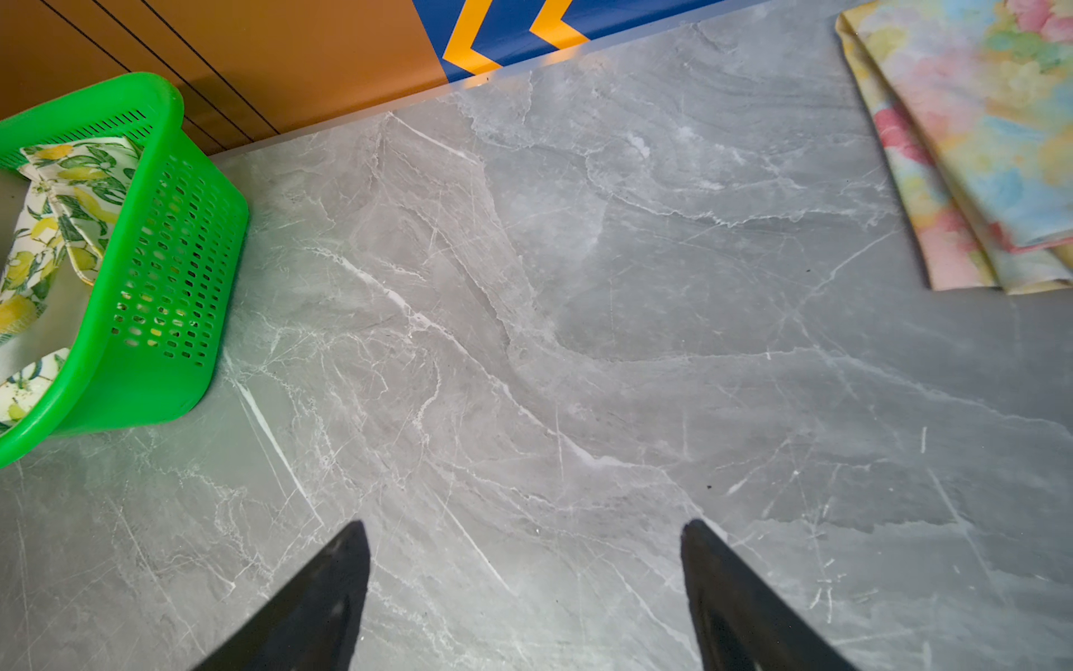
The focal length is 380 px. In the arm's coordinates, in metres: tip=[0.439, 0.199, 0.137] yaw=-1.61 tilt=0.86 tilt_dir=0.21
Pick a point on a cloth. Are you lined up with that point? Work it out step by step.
Cloth: pixel (963, 68)
Where the gripper would land if lowered straight down: (581, 506)
Offset right in the image ~ 0.223 m
Offset up in the image ~ 0.209 m
Image right, in the arm's axes = (cos(yaw), sin(yaw)) = (cos(-1.61), sin(-1.61)) = (-0.039, -0.999)
Image up, in the arm's axes = (-sin(yaw), cos(yaw)) = (0.999, -0.039)
Move = offset right * image right + offset up * image up = 0.223 * (-0.039, -0.999) + 0.209 * (0.999, -0.039) = (0.200, -0.231) m
New position = tip + move = (0.439, 0.199) + (0.200, -0.231) = (0.639, -0.032) m
Length of the move = sqrt(0.200**2 + (-0.231)**2) = 0.306 m
Lined up (within 0.02 m)? 0.306 >= 0.02, so no
